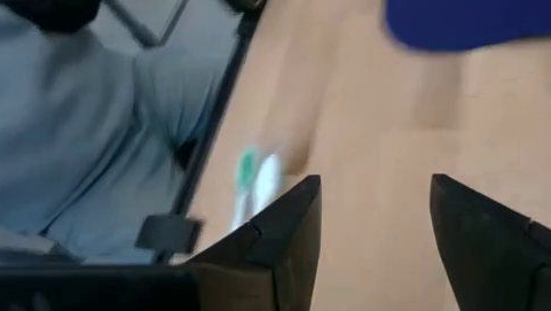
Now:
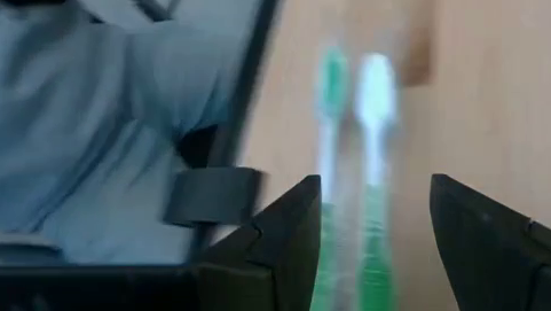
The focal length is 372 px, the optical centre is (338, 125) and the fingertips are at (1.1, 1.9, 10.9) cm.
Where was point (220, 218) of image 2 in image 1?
[175, 249]
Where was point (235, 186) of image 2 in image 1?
[184, 229]
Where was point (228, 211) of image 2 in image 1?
[179, 246]
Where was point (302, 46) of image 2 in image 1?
[237, 136]
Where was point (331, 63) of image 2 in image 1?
[248, 156]
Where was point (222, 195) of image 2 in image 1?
[176, 233]
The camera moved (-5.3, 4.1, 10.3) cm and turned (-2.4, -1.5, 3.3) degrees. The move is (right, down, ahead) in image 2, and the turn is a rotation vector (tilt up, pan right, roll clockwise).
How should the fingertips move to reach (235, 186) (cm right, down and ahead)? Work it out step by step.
In image 1: (184, 229)
Lens distortion: small
With the camera's turn undone = (184, 229) rotated by (2.4, 1.5, -3.3) degrees = (203, 220)
Parallax in y = 220 - 186 = 34 px
Pixels from centre = 220 - 125 = 95 px
Depth = (focal length × move down - pixels from centre × move ahead) / parallax = (372 × 4.1 - 95 × 10.3) / 34 = (1525.2 - 978.5) / 34 = 546.7 / 34 = 16.1 cm
Right of the camera = (x - centre x) × depth / focal length = (235 - 338) × 16.1 / 372 = -4.5 cm
Down from the camera = (y - centre y) × depth / focal length = (186 - 125) × 16.1 / 372 = 2.6 cm
Offset = (right, down, depth) - fingertips = (-4.5, 2.6, 16.1) - (1.1, 1.9, 10.9) = (-5.6, 0.7, 5.2) cm
Would the fingertips close on that exact spot? no
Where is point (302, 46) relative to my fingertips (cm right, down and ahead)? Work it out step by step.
In image 1: (237, 136)
Lens distortion: small
With the camera's turn undone = (237, 136) rotated by (2.4, 1.5, -3.3) degrees = (248, 126)
Parallax in y = 126 - 46 = 80 px
Pixels from centre = 126 - 125 = 1 px
Depth = (focal length × move down - pixels from centre × move ahead) / parallax = (372 × 4.1 - 1 × 10.3) / 80 = (1525.2 - 10.3) / 80 = 1514.9 / 80 = 18.9 cm
Right of the camera = (x - centre x) × depth / focal length = (302 - 338) × 18.9 / 372 = -1.8 cm
Down from the camera = (y - centre y) × depth / focal length = (46 - 125) × 18.9 / 372 = -4.0 cm
Offset = (right, down, depth) - fingertips = (-1.8, -4.0, 18.9) - (1.1, 1.9, 10.9) = (-2.9, -5.9, 8.0) cm
Would the fingertips close on that exact spot? no
